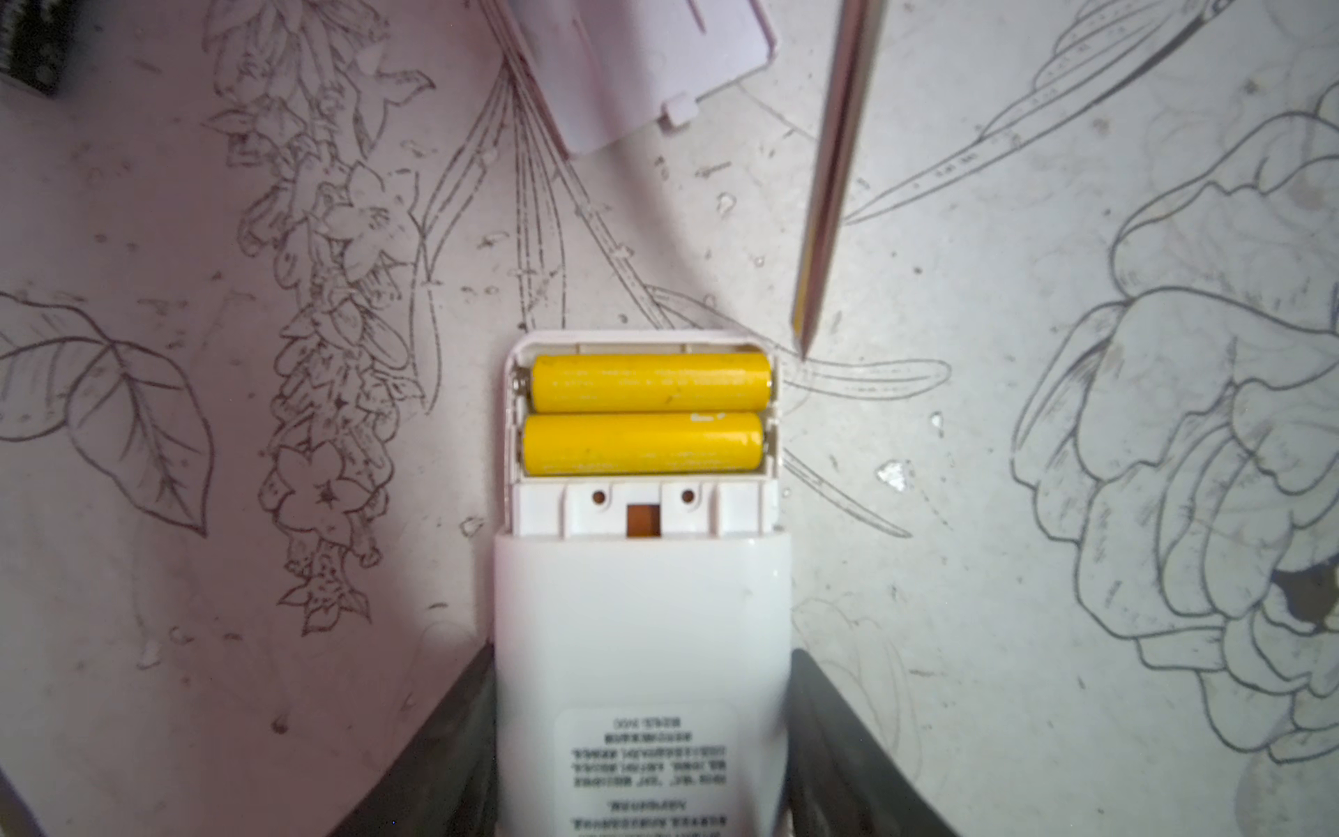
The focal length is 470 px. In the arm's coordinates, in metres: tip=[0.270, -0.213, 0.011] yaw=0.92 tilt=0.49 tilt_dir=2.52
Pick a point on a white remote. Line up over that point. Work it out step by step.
White remote: pixel (643, 578)
Where the gripper would land: (638, 681)
Gap right in the image ~ 0.001 m
Gap up in the image ~ 0.023 m
Image right, in the arm's axes = (cos(yaw), sin(yaw)) = (cos(0.92), sin(0.92)) = (0.606, 0.796)
Image up, in the arm's axes = (-sin(yaw), cos(yaw)) = (-0.796, 0.606)
Move = gap right * image right + gap up * image up = 0.001 * (0.606, 0.796) + 0.023 * (-0.796, 0.606) = (-0.018, 0.015) m
Goal = tip + move = (0.270, -0.213) + (-0.018, 0.015) = (0.252, -0.198) m
Distance to move = sqrt((-0.018)**2 + 0.015**2) = 0.023 m
Lined up to begin with (within 0.02 m)? 0.023 >= 0.02, so no
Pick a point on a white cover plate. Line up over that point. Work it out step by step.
White cover plate: pixel (637, 65)
Where the gripper would land: (638, 681)
Gap right in the image ~ 0.000 m
Gap up in the image ~ 0.117 m
Image right, in the arm's axes = (cos(yaw), sin(yaw)) = (cos(0.92), sin(0.92)) = (0.606, 0.796)
Image up, in the arm's axes = (-sin(yaw), cos(yaw)) = (-0.796, 0.606)
Move = gap right * image right + gap up * image up = 0.000 * (0.606, 0.796) + 0.117 * (-0.796, 0.606) = (-0.093, 0.071) m
Goal = tip + move = (0.270, -0.213) + (-0.093, 0.071) = (0.177, -0.142) m
Distance to move = sqrt((-0.093)**2 + 0.071**2) = 0.117 m
Lined up to begin with (within 0.02 m)? 0.117 >= 0.02, so no
